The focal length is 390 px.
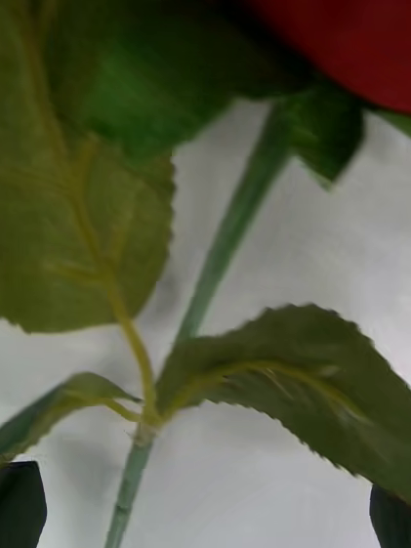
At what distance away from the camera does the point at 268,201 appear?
87 millimetres

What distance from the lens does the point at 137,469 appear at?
0.412 feet

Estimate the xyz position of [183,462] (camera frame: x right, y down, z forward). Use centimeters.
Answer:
(-0.7, 6.2, 12.4)

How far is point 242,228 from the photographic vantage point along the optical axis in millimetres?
90

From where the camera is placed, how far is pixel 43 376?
0.351 feet

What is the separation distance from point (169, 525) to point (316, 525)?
5.4 cm

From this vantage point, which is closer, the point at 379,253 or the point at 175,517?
the point at 379,253

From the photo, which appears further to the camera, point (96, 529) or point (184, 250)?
point (96, 529)

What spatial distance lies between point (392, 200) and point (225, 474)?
100 millimetres

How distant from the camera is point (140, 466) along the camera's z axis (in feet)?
0.410

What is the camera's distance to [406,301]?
0.098 meters

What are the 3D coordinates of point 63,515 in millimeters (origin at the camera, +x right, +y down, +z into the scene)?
(-51, 87, 134)

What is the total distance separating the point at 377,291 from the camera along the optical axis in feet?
0.314

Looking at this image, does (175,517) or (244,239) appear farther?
(175,517)

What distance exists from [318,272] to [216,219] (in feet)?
0.093

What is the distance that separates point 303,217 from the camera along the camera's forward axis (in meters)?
0.089
